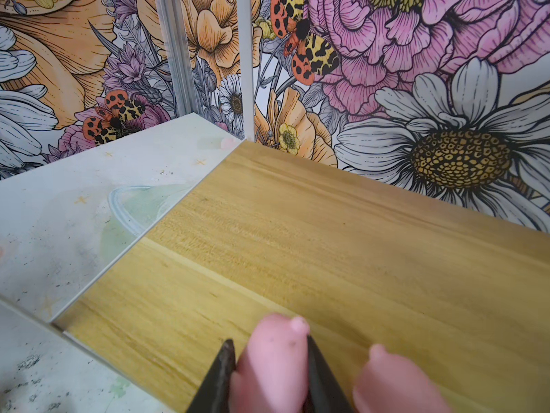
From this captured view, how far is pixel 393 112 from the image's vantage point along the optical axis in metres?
0.344

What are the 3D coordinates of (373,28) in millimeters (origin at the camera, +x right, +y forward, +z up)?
(128, 319, 217)

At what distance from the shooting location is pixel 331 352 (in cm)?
11.1

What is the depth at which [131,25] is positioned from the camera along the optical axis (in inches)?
20.19

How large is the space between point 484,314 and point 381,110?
295mm

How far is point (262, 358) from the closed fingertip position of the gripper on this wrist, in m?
0.016

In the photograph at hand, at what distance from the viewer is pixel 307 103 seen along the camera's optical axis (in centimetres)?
43.4

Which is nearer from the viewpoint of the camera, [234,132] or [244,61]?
[244,61]

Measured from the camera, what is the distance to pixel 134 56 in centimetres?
54.1

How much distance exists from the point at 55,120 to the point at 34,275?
34.8cm

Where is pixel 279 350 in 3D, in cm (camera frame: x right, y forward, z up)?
(0.2, 7.8, -4.7)

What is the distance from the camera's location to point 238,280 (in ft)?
0.438

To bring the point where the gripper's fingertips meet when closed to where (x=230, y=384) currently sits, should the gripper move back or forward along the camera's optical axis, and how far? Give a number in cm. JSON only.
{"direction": "back", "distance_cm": 1.8}

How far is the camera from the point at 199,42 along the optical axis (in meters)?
0.556

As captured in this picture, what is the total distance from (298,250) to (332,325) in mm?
47

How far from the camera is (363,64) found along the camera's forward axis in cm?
34.4

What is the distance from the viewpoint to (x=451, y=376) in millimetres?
108

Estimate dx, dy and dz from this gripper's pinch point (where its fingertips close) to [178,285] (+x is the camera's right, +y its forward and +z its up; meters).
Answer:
(-0.052, 0.037, 0.012)

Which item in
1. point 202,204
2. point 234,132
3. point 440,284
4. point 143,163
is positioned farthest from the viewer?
point 234,132

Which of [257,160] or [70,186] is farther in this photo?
[70,186]

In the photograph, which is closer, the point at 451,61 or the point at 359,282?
the point at 359,282

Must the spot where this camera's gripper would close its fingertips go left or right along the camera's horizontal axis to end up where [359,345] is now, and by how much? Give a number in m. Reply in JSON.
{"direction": "right", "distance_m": 0.046}

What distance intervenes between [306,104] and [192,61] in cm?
36.4

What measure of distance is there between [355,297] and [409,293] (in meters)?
0.033

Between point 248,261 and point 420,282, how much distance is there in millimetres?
106

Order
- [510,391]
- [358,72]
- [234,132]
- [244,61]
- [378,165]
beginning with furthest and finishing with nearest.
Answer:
[234,132], [378,165], [358,72], [244,61], [510,391]

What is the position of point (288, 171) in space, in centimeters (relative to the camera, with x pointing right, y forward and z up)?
(1.1, 21.1, 2.9)
